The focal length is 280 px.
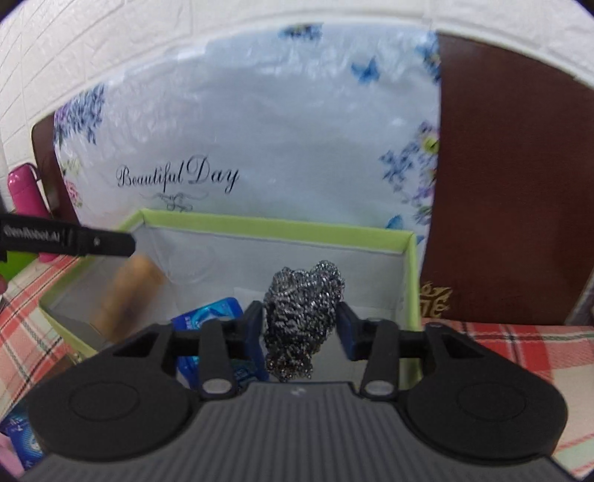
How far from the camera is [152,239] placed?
0.943ft

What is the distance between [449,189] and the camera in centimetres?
18.0

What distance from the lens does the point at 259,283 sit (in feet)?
0.875

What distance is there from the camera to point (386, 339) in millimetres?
83

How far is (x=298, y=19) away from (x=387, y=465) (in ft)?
0.808

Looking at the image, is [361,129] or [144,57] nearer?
[361,129]

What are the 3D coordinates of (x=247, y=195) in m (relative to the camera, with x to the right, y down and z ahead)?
(-0.043, -0.039, 0.232)

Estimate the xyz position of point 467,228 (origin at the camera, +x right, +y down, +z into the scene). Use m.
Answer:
(0.134, -0.010, 0.189)

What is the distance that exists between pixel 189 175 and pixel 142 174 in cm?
6.9

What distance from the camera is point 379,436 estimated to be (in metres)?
0.041

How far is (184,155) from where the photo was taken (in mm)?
229

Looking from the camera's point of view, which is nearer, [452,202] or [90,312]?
[452,202]

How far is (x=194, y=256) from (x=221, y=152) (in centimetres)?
11.7

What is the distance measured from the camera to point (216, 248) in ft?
0.853

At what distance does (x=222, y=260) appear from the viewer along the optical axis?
26.6 cm

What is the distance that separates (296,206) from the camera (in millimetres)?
224

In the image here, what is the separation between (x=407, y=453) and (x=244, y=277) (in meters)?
0.245

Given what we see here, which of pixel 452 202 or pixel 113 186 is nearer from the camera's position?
pixel 452 202

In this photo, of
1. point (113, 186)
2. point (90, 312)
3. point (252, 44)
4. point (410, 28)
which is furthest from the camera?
point (113, 186)

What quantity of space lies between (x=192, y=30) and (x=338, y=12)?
132 mm

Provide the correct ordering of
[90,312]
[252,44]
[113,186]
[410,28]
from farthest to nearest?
1. [113,186]
2. [90,312]
3. [252,44]
4. [410,28]

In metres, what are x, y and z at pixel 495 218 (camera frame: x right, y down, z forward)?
(0.155, -0.018, 0.176)
